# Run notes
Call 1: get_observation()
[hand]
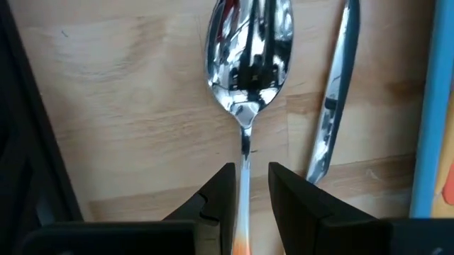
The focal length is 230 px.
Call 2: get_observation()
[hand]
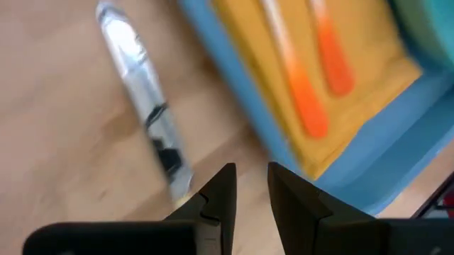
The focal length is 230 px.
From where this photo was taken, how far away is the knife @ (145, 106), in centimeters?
12.0 centimeters
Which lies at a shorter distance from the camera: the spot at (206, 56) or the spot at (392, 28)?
the spot at (206, 56)
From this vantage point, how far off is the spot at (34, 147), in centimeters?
10.7 centimeters
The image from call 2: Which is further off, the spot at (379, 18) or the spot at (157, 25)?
the spot at (379, 18)
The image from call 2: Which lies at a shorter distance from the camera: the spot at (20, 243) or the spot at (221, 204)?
the spot at (221, 204)
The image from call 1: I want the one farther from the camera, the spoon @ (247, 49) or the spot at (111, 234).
the spoon @ (247, 49)
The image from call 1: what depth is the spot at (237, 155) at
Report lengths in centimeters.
13.7 centimeters
